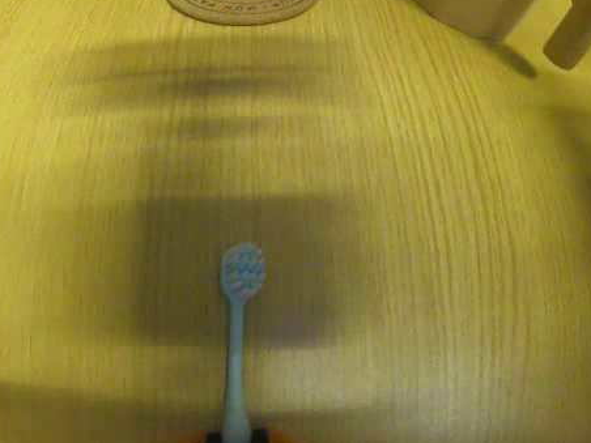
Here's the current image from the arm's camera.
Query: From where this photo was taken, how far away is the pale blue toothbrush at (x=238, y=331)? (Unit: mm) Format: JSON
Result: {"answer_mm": 138}
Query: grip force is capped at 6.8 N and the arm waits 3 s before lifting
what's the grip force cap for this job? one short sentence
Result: the grip force is capped at 6.8 N.
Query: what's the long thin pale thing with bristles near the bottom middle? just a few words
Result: a toothbrush
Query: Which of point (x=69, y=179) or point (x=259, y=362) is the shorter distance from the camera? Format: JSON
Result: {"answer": "point (x=259, y=362)"}
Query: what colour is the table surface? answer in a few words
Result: yellow, slightly greenish
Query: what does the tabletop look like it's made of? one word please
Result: wood
